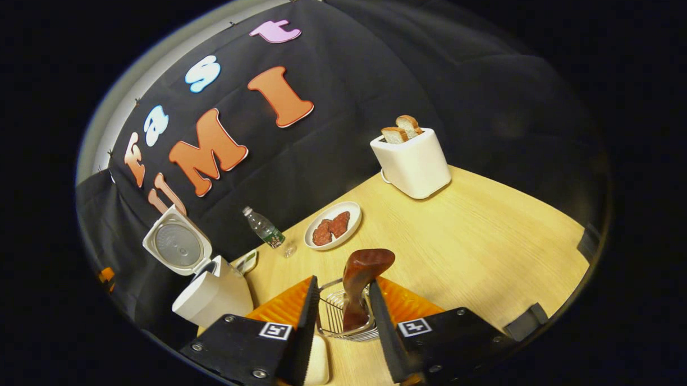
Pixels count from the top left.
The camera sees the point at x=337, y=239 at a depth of 432 mm.
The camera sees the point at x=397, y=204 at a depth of 450 mm.
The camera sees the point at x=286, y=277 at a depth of 439 mm.
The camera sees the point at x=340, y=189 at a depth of 742 mm.
